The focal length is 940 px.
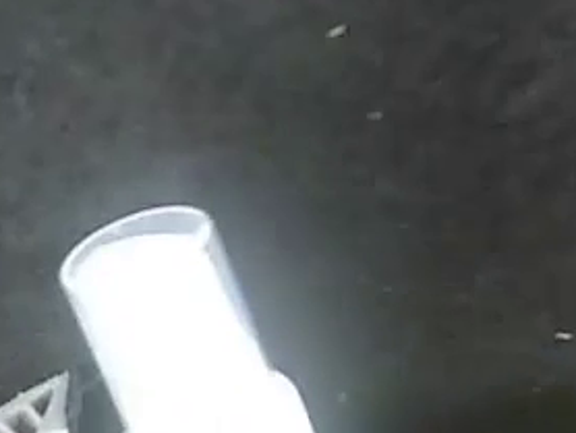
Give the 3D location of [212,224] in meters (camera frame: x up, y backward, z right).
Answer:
(-0.001, -0.117, -0.009)

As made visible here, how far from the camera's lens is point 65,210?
11.5 cm

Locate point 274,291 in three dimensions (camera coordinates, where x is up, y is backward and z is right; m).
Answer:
(-0.010, -0.122, -0.002)

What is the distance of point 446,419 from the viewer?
0.13 m

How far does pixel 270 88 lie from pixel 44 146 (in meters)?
0.03

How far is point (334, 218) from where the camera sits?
11.6 cm

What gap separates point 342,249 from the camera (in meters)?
0.12

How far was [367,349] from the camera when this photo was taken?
127 mm

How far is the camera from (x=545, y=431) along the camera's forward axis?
13.5cm

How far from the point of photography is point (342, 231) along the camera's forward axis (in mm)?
117

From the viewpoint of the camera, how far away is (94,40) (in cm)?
10.5

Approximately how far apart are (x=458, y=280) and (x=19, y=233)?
5.6cm

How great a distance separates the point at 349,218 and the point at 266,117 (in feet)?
0.06

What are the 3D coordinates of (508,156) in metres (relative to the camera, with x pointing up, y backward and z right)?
(0.007, -0.117, 0.026)

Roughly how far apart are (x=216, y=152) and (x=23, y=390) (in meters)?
0.04

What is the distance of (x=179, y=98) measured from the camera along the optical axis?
0.11m
